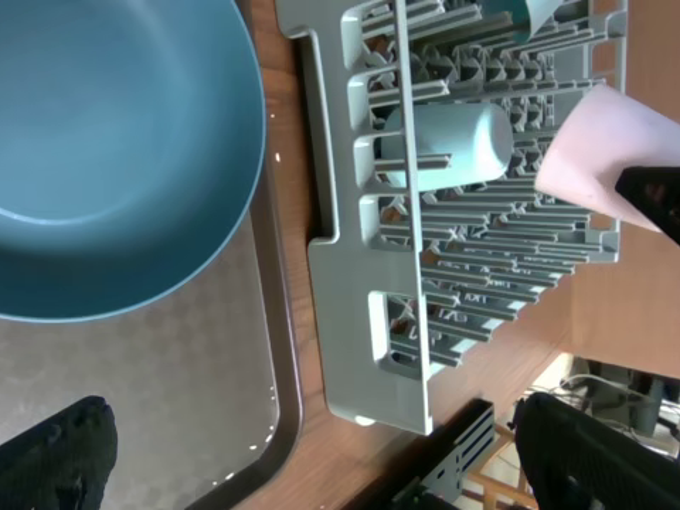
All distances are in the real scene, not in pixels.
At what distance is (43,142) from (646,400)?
3440mm

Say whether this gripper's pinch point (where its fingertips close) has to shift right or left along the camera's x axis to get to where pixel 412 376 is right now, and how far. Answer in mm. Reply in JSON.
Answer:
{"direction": "right", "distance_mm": 59}

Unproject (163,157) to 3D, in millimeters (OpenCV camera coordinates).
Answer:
(-105, -58, 268)

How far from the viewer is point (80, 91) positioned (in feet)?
0.767

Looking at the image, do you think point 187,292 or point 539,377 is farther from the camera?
point 539,377

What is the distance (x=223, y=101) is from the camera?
267 mm

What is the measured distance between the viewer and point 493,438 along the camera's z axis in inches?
24.29

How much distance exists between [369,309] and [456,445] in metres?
0.294

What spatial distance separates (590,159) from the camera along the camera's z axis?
29.9 centimetres

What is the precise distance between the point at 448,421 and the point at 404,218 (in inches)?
13.66

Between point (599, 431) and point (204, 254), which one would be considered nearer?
point (599, 431)

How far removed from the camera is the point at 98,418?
8.7 cm

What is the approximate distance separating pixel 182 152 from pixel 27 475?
0.233m

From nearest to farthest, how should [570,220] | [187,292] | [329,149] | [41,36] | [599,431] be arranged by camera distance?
[599,431]
[41,36]
[187,292]
[329,149]
[570,220]

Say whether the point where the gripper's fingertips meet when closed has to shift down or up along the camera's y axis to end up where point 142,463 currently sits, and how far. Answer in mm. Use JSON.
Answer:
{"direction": "down", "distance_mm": 98}

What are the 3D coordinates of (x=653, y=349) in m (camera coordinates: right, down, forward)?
(0.525, 0.158, 0.798)

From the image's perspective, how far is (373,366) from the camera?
356mm

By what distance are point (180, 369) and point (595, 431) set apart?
0.872 feet

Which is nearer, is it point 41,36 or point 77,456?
point 77,456

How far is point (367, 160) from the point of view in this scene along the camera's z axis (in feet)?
1.046

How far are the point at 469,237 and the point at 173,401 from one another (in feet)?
1.195

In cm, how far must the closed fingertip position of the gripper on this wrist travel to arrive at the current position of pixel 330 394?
31.4

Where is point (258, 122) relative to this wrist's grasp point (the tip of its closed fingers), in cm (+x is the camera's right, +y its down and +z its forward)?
(-4.1, -11.0, 16.9)

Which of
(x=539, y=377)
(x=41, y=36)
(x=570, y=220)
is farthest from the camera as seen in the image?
(x=539, y=377)

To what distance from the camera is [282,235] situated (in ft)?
1.145

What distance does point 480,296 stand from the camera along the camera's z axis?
0.557 meters

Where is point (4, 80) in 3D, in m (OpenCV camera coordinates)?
(-0.161, -0.084, 0.209)
